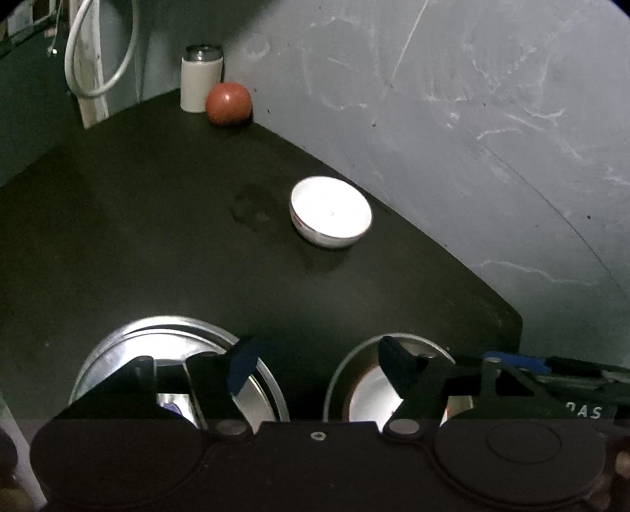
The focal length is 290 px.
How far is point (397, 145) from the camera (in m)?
0.325
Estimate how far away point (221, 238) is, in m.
0.282
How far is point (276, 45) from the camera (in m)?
0.314
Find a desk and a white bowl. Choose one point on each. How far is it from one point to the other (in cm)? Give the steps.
Desk: at (138, 236), depth ≈ 25.6 cm
White bowl: at (331, 215), depth ≈ 31.9 cm
Gap across the image ≈ 19.7 cm
Depth gap = 31.9 − 25.6 = 6.3 cm
Straight-line distance = √(gap across the image² + depth gap²) = √(19.7² + 6.3²) = 20.7 cm
